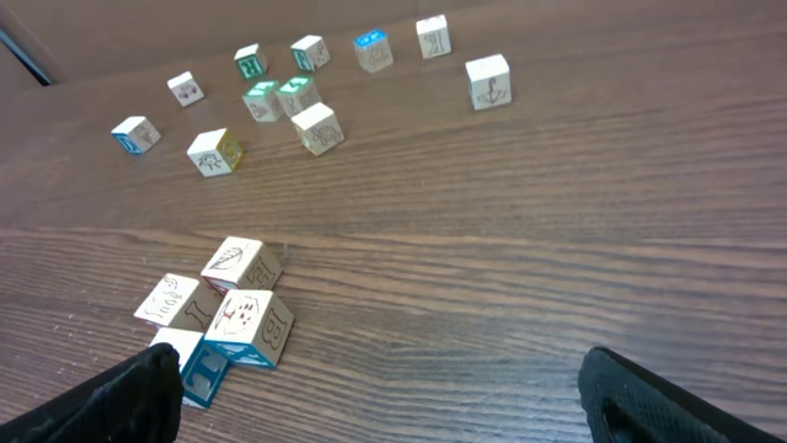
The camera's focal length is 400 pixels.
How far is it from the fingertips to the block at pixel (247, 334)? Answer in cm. 12.8 centimeters.
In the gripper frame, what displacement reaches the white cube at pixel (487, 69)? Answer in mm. Right: 75 millimeters, up: 49 millimeters, forward: 264 millimeters.
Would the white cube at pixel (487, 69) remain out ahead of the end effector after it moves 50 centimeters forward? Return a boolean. False
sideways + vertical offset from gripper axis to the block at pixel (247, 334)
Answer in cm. Left: 7.2 centimeters, down: 6.4 centimeters.
